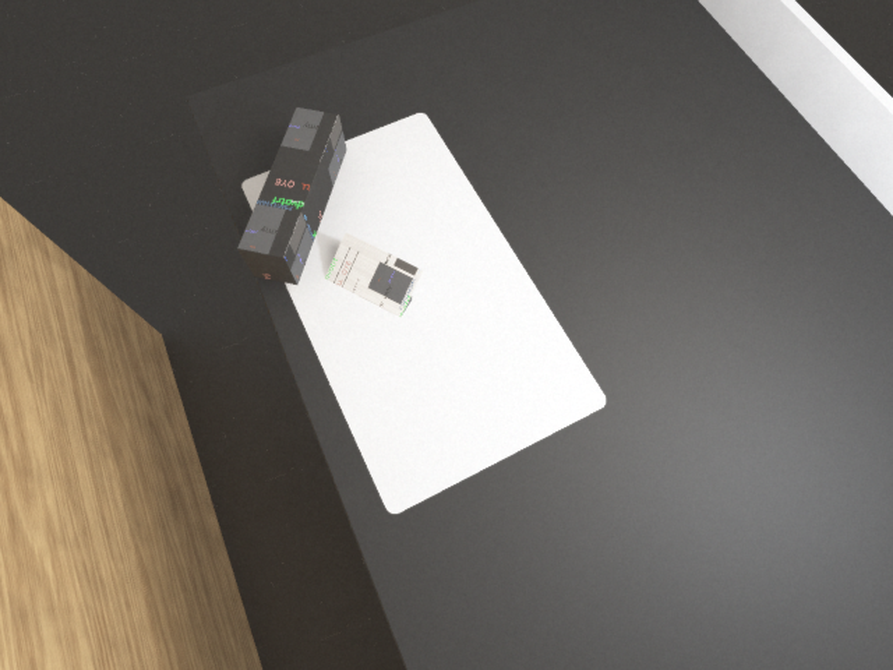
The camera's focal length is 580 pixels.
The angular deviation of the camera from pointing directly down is 23°.
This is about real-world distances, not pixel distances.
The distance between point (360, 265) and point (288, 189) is 0.144 metres.
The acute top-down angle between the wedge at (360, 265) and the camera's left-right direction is 29°.
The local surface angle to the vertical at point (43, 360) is 0°.
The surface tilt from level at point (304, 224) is 89°.
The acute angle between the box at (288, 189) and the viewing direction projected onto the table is 12°.
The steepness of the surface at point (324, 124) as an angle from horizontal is 0°.
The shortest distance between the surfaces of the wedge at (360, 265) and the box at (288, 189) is 0.034 metres.
